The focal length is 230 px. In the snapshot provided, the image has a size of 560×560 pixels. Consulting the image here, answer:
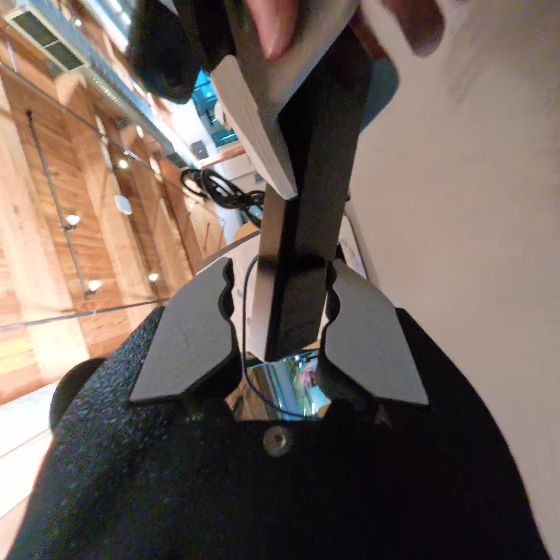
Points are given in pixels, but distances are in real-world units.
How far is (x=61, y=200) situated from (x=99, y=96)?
2520 millimetres

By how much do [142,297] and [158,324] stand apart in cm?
389.7

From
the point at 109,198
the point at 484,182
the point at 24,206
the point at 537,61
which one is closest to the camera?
the point at 537,61

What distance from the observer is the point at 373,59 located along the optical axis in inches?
4.88

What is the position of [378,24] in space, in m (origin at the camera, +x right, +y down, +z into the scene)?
(0.090, -0.236, 0.216)

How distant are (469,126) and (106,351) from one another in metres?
3.76

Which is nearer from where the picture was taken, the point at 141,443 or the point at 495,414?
the point at 141,443

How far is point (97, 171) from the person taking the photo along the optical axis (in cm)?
345.9

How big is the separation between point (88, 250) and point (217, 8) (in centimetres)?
400.3

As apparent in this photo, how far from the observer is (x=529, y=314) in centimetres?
15.7

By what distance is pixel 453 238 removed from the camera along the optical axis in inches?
8.16

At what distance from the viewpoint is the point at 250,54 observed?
90mm

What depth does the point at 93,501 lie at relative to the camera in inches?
1.63

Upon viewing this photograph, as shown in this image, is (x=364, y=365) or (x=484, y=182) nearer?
(x=364, y=365)

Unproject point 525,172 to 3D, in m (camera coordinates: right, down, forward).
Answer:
(0.137, -0.060, 0.131)

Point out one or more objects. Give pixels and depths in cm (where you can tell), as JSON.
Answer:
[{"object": "thin dark wire", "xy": [243, 333]}, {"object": "hub", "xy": [315, 212], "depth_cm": 12.1}]

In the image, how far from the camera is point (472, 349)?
0.757 feet

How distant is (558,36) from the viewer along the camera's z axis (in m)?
0.10
